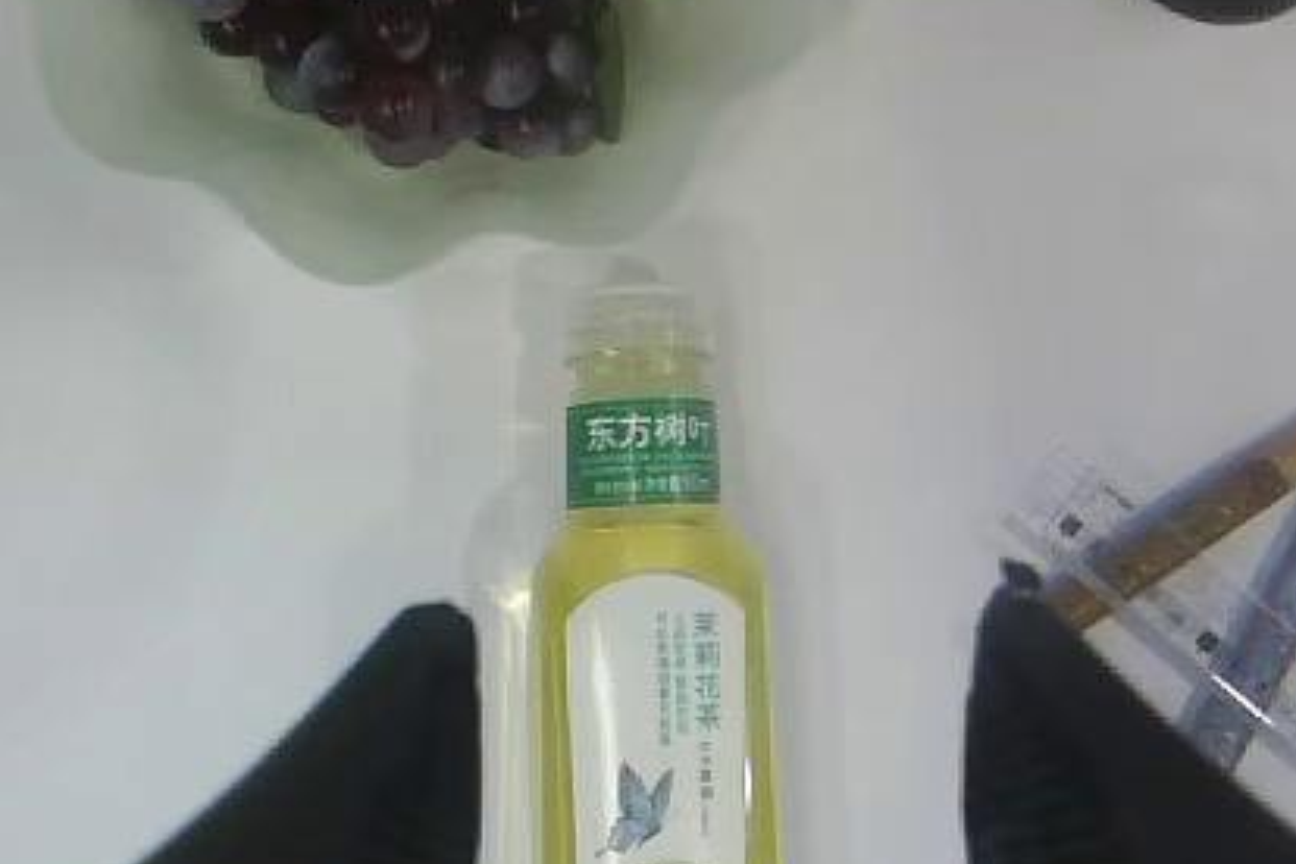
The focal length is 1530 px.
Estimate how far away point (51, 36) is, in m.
0.392
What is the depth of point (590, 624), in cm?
37.5
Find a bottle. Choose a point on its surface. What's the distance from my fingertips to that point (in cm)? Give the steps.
Where the fingertips would meet: pixel (725, 710), depth ≈ 12.0 cm
Bottle: pixel (655, 777), depth ≈ 36.7 cm
Forward = object depth − fingertip depth = 36.7 − 12.0 = 24.7 cm
Right of the fingertips ≈ -1.2 cm
Down from the fingertips ≈ 8.1 cm
Total distance = √(forward² + right² + down²) = √(24.7² + (-1.2)² + 8.1²) = 26.0 cm
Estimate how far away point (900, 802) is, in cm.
43.2
